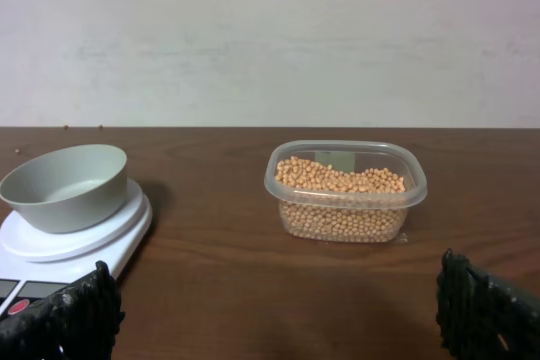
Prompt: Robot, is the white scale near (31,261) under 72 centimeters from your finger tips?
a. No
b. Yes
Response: b. Yes

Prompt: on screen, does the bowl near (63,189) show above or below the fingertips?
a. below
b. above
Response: b. above

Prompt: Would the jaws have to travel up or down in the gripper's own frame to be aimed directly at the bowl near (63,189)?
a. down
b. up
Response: a. down

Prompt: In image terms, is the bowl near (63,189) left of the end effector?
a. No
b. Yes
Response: b. Yes

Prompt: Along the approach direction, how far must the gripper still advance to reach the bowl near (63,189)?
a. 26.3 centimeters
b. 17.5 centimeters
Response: a. 26.3 centimeters

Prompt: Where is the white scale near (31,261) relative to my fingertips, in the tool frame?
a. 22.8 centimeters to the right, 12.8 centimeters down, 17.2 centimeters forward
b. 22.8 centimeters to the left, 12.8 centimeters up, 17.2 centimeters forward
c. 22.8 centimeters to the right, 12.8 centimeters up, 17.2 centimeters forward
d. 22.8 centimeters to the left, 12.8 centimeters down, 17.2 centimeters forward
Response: d. 22.8 centimeters to the left, 12.8 centimeters down, 17.2 centimeters forward

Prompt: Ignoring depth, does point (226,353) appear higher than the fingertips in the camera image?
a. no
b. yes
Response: a. no

